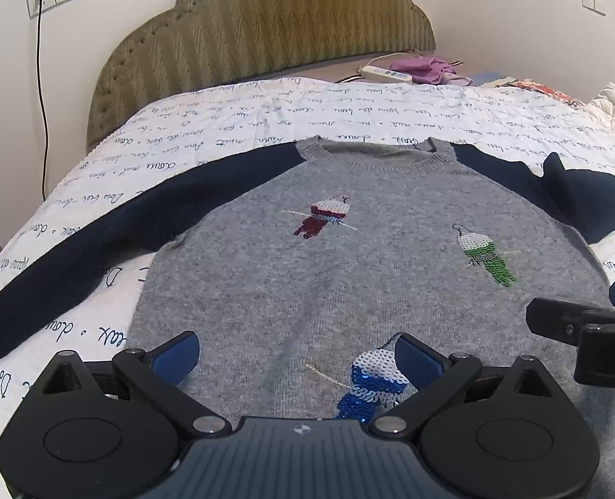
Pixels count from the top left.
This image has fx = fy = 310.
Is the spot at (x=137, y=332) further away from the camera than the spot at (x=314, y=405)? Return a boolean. true
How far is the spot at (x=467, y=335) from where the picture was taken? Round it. The camera is 17 cm from the spot at (x=467, y=335).
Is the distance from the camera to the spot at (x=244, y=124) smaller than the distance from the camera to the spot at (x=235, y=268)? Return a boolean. false
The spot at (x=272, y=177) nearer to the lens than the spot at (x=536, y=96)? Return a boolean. true
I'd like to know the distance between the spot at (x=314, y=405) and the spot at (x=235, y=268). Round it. About 12 cm apart.
